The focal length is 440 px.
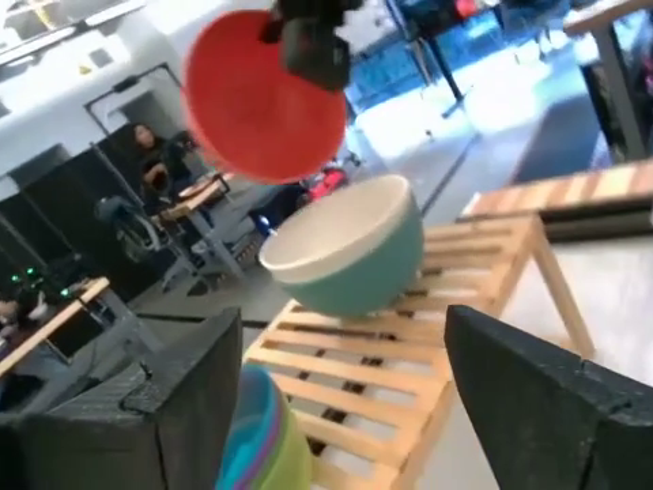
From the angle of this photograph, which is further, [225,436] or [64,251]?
[64,251]

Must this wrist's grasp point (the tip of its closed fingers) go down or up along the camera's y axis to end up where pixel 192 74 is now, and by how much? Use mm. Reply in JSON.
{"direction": "up", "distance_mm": 160}

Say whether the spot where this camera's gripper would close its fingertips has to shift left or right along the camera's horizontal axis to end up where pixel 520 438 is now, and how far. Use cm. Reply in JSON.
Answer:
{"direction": "right", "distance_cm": 2.9}

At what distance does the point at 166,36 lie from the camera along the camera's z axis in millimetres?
4040

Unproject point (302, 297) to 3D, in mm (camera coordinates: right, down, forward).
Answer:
(-21, 45, 377)

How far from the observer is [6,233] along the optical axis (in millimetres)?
3259

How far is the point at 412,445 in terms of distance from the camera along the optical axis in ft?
0.872

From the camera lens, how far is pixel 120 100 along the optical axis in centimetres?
378.5

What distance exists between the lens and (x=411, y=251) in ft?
1.150

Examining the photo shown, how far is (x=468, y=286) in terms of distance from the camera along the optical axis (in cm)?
36.9

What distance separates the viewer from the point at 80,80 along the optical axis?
3.709 meters

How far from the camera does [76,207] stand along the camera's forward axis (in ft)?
11.640

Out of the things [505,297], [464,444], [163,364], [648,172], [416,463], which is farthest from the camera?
[648,172]

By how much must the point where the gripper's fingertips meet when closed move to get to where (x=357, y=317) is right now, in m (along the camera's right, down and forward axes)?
(0.024, 0.049, 0.309)

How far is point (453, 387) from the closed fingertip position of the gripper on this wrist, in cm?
21.4

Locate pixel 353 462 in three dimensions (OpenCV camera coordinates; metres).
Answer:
(0.016, 0.138, 0.279)

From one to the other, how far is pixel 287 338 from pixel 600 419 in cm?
40.8

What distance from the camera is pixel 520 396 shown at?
77 mm

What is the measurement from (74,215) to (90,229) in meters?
0.166

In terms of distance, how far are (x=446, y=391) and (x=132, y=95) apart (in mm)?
4231

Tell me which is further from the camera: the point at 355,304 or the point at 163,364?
the point at 355,304

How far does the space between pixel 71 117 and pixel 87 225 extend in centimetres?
95.1

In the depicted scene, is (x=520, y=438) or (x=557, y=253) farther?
(x=557, y=253)

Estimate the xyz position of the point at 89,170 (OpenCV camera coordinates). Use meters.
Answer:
(-2.008, -0.627, 3.605)

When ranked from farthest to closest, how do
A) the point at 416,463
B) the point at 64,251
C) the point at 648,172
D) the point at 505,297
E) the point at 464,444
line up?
the point at 64,251 → the point at 648,172 → the point at 464,444 → the point at 505,297 → the point at 416,463

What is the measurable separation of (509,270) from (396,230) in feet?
0.325
